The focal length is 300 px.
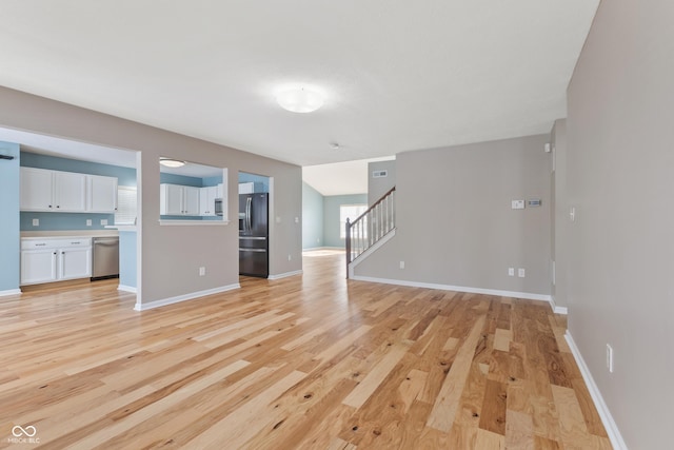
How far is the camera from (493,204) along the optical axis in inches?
182

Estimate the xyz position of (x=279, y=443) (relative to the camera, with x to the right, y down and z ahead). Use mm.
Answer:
(-279, 1059, 1477)

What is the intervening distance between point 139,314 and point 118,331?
617 mm

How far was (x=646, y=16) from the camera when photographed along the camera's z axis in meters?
1.20

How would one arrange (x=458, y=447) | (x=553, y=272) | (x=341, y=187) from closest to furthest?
(x=458, y=447) → (x=553, y=272) → (x=341, y=187)

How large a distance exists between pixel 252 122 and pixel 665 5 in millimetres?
3546

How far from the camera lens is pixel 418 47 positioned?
219 cm

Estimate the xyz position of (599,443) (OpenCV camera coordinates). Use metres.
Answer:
(1.28, 1.06, 1.48)

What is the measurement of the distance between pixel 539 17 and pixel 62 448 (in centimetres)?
349

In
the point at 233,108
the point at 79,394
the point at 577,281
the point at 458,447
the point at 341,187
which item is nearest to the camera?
the point at 458,447

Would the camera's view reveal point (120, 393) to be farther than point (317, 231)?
No

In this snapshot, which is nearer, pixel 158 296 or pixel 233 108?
pixel 233 108

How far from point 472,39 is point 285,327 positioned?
2955 millimetres

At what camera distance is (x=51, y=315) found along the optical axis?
3582 mm

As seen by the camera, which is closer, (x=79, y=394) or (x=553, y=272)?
(x=79, y=394)

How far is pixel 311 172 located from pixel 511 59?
8.93 m

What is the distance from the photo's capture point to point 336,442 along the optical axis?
148 centimetres

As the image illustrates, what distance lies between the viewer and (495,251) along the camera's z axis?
4.62 meters

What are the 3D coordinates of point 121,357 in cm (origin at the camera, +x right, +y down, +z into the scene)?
(-173, 107, 245)

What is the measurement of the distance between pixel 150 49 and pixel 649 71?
283 centimetres

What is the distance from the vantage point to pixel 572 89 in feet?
8.50

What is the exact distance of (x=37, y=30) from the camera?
6.50ft

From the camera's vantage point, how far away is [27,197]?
5164mm
